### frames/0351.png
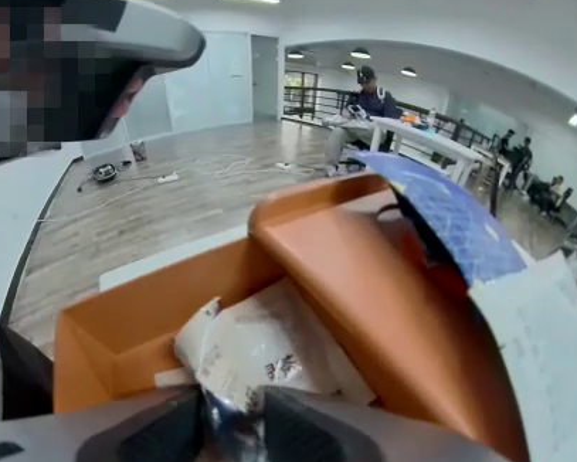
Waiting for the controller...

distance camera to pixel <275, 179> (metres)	2.36
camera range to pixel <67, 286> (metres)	0.87
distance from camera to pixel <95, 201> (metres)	1.76
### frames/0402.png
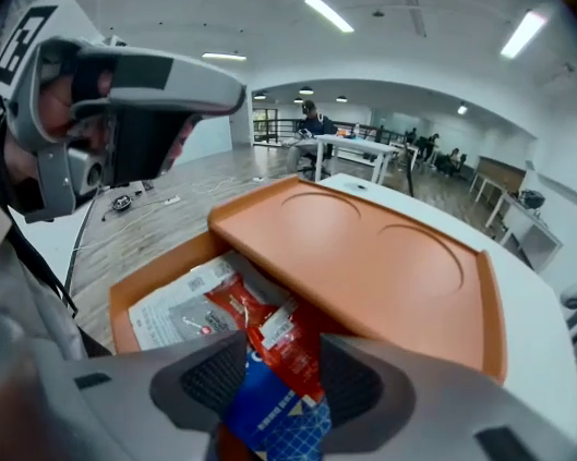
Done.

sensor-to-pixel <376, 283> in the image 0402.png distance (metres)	0.10
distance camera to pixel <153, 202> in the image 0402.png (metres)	2.10
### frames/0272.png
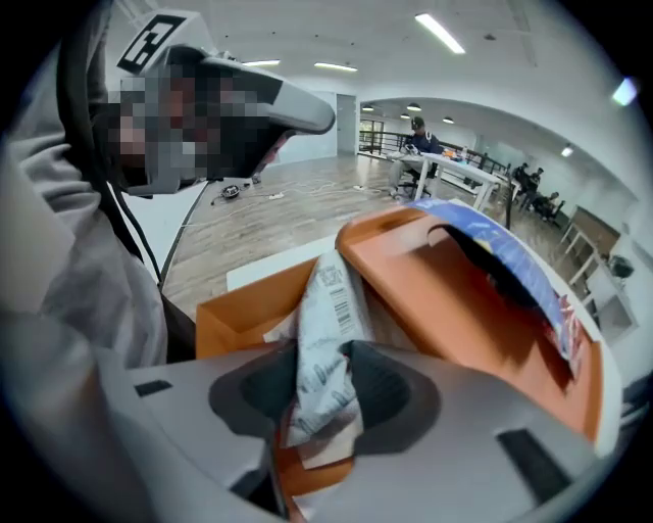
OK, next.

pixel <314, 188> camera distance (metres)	2.46
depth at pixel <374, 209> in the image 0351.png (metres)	0.14
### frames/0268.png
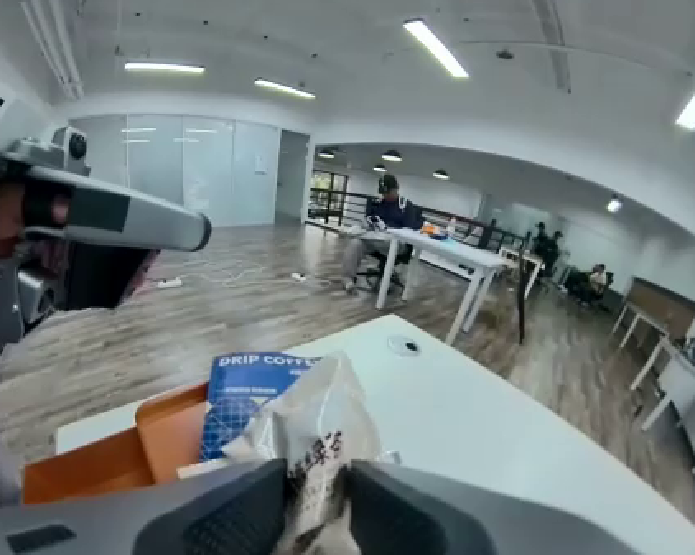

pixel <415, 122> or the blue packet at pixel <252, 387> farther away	pixel <415, 122>
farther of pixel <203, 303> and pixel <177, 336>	pixel <203, 303>
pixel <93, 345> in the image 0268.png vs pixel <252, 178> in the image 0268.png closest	pixel <93, 345> in the image 0268.png
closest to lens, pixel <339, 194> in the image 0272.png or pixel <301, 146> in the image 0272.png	pixel <339, 194> in the image 0272.png
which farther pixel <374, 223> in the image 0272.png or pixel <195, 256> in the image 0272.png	pixel <195, 256> in the image 0272.png
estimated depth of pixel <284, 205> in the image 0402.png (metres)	0.17
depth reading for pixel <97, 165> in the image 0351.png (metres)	2.78
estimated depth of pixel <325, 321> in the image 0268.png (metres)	1.96
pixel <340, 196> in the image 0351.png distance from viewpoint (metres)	0.14
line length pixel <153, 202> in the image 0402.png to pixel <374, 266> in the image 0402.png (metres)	2.96
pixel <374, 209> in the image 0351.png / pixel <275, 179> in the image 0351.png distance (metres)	2.29
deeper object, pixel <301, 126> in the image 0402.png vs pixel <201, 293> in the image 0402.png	pixel <301, 126> in the image 0402.png
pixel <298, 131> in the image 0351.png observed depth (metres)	4.74
